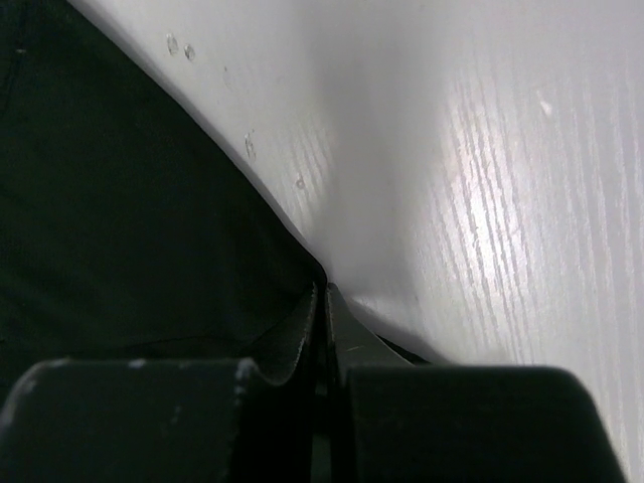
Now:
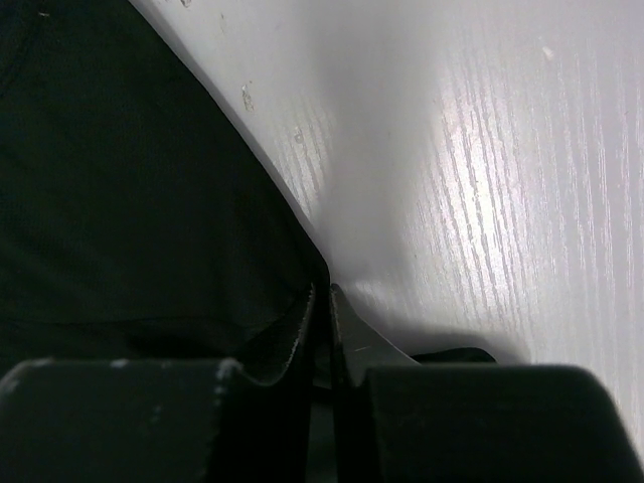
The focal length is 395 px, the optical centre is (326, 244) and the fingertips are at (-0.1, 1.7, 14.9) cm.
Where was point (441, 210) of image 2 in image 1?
[441, 255]
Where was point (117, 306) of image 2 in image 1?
[119, 334]
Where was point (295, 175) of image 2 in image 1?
[296, 214]
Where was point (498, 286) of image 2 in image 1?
[500, 328]
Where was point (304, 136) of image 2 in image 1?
[305, 182]
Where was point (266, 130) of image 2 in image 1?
[268, 175]
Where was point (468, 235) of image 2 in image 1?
[469, 279]
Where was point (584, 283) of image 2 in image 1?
[586, 326]
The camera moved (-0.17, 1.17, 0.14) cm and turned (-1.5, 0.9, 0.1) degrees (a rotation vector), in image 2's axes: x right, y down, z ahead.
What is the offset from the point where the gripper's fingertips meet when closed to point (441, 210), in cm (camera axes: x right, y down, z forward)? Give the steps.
In image 1: (441, 255)
Lens distortion: small
Corrected for the turn = (441, 255) rotated by (1.5, -0.9, -0.1) degrees = (434, 244)
Parallax in y = 244 − 210 = 34 px
Pixels from centre = 244 − 244 = 0 px
Depth = (focal length × move down − pixels from centre × move ahead) ÷ parallax = (395 × 1.17 − 0 × 0.14) ÷ 34 = (462.15 − 0) ÷ 34 = 462.15 ÷ 34 = 13.6 cm
Right of the camera = (x − centre x) × depth ÷ focal length = (441 − 326) × 13.6 ÷ 395 = 4.0 cm
Down from the camera = (y − centre y) × depth ÷ focal length = (210 − 244) × 13.6 ÷ 395 = -1.2 cm
From the fingertips = (right, down, depth) − fingertips = (4.0, -1.2, 13.6) − (-0.1, 1.7, 14.9) = (4.1, -2.9, -1.3) cm
If I closed now, would that point be between the fingertips? no
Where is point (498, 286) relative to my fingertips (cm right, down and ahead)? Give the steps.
In image 1: (500, 328)
Lens distortion: small
Corrected for the turn = (500, 328) rotated by (1.5, -0.9, -0.1) degrees = (492, 316)
Parallax in y = 316 − 286 = 30 px
Pixels from centre = 316 − 244 = 72 px
Depth = (focal length × move down − pixels from centre × move ahead) ÷ parallax = (395 × 1.17 − 72 × 0.14) ÷ 30 = (462.15 − 10.08) ÷ 30 = 452.07 ÷ 30 = 15.1 cm
Right of the camera = (x − centre x) × depth ÷ focal length = (498 − 326) × 15.1 ÷ 395 = 6.6 cm
Down from the camera = (y − centre y) × depth ÷ focal length = (286 − 244) × 15.1 ÷ 395 = 1.6 cm
From the fingertips = (right, down, depth) − fingertips = (6.6, 1.6, 15.1) − (-0.1, 1.7, 14.9) = (6.7, -0.1, 0.2) cm
If I closed now, would that point be between the fingertips? no
